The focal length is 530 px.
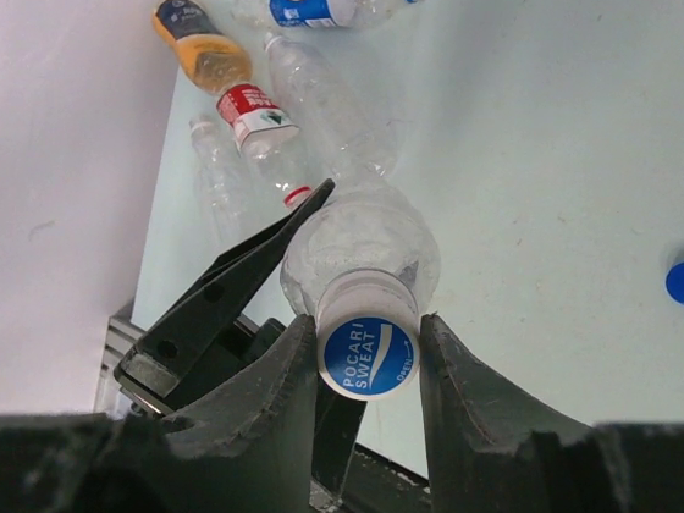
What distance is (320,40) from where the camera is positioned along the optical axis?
22.15 inches

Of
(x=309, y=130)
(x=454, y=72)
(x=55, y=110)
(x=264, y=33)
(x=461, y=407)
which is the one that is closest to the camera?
(x=461, y=407)

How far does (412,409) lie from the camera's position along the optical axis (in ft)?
1.535

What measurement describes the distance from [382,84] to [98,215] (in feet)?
1.481

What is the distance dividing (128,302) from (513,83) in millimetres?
631

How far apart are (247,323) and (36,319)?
0.557 metres

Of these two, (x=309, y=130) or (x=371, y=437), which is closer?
(x=371, y=437)

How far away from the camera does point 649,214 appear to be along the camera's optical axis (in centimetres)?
36.2

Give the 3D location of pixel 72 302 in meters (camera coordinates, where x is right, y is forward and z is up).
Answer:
(-0.369, 0.741, -0.064)

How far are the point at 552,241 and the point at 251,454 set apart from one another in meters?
0.377

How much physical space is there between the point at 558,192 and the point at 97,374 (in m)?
0.697

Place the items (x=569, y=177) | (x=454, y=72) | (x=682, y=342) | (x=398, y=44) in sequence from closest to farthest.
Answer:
(x=682, y=342) → (x=569, y=177) → (x=454, y=72) → (x=398, y=44)

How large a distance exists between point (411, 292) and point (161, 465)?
0.115 m

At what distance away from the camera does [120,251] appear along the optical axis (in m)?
0.777

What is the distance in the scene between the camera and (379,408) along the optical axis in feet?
1.608

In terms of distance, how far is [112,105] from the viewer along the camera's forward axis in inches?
28.41

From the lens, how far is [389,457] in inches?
18.89

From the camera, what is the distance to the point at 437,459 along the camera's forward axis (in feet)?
0.374

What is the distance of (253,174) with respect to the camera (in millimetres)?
588

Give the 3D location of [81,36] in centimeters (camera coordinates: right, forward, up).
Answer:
(-32.2, 67.1, 27.3)

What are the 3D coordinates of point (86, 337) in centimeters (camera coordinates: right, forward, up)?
(-36.5, 76.9, -11.7)

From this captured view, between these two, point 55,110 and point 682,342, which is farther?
point 55,110

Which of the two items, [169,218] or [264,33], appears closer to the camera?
[264,33]
